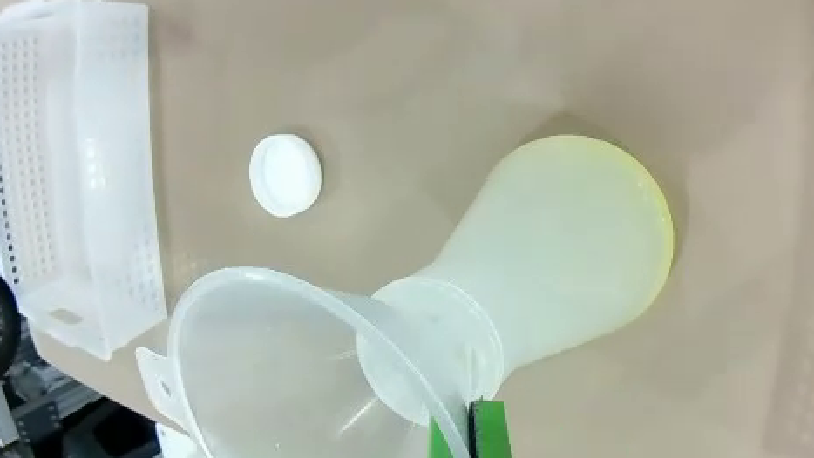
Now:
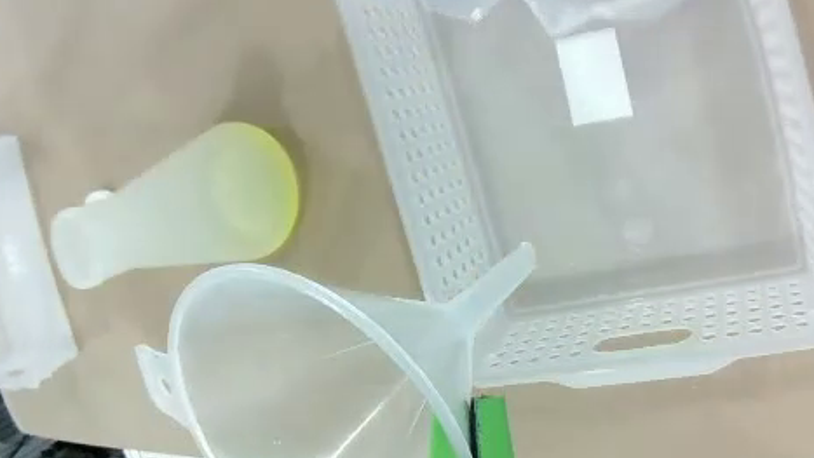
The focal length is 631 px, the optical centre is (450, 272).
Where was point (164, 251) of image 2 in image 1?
[534, 357]
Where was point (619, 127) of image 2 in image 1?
out of view
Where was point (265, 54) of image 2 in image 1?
[670, 54]
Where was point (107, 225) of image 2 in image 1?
[501, 325]
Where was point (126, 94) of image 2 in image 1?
[377, 11]
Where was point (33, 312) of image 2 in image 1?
[118, 256]
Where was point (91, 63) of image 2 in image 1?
out of view
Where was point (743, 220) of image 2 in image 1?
out of view
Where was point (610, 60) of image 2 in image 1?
out of view
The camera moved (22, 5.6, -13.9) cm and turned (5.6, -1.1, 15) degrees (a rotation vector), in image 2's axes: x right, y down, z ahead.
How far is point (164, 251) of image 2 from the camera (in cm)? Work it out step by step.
Same point in image 1: (534, 357)
Lens distortion: too large to triangulate
Estimated depth ≈ 36.1 cm
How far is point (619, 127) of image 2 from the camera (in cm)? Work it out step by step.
Same point in image 1: out of view, so can't triangulate
Estimated depth ≈ 35.0 cm
